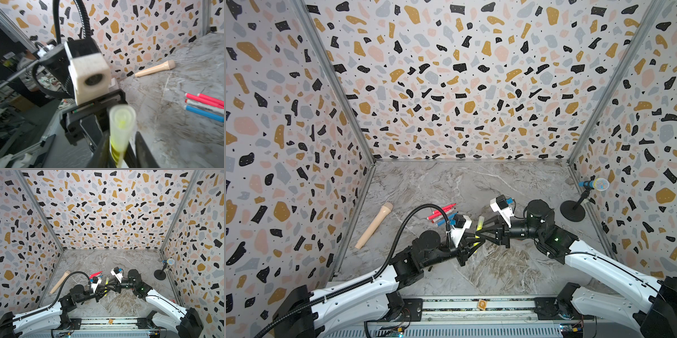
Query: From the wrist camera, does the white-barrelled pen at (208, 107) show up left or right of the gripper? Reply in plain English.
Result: To center on the white-barrelled pen at (208, 107), the arm must translate right.
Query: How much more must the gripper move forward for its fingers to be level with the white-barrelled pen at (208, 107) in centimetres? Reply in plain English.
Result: The forward offset of the white-barrelled pen at (208, 107) from the gripper's fingertips along the gripper's axis is 17.9 cm.
